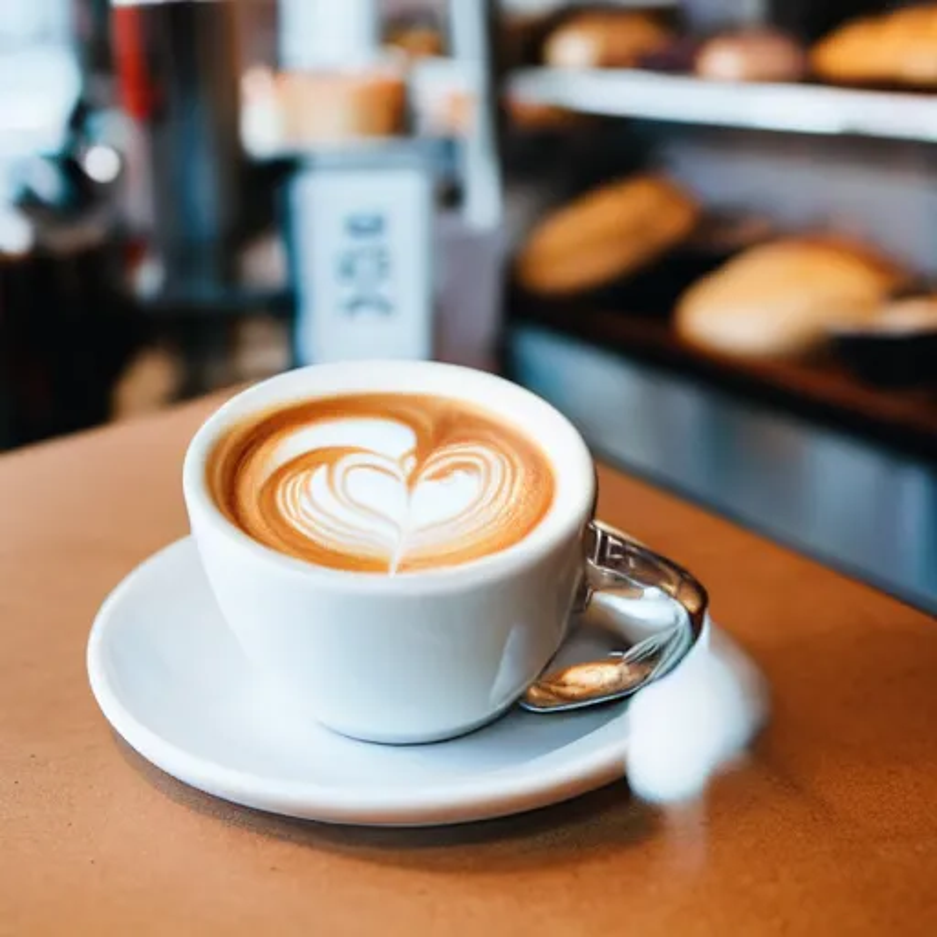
I need to know which of the white ceramic mug at pixel (x=403, y=617) and point (x=661, y=509) is farther from the camera.
Point (x=661, y=509).

What is the distance between the camera and the coffee foam swirl at pixel (x=381, y=482) in inches?
~19 in.

What distance separates the white saucer at pixel (x=304, y=760) from the camera in inches?
~18 in.

How far away does point (x=344, y=630) sit from the point where this was shot in inches?
~17 in.

Could you check if point (x=412, y=773) is closer to the camera than 13 in? Write 1 for yes and 0 for no.
0

depth from camera for point (x=127, y=670)
Report lengths in inches.
~19 in.

